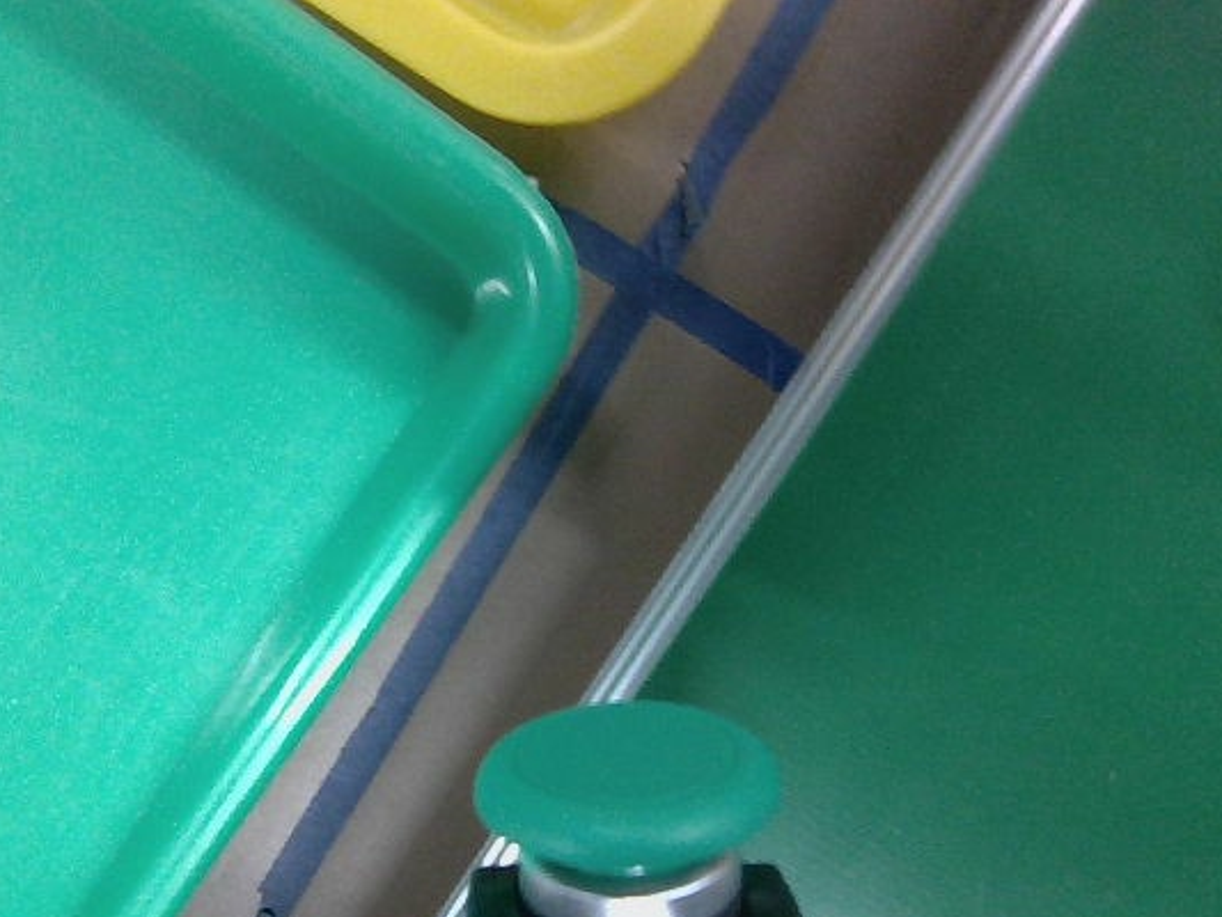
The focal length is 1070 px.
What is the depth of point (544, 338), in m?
0.219
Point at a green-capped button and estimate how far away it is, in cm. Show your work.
Pixel: (640, 787)
Opposite edges: (475, 796), (777, 782)
Size in pixels = sqrt((777 - 475)^2 + (796 - 782)^2) = 302 px
Real size ≈ 4.0 cm
Distance from the camera = focal length * real size / size in pixels = 1070 * 4.0 / 302 = 14.2 cm
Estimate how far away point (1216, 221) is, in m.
0.171
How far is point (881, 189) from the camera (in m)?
0.237
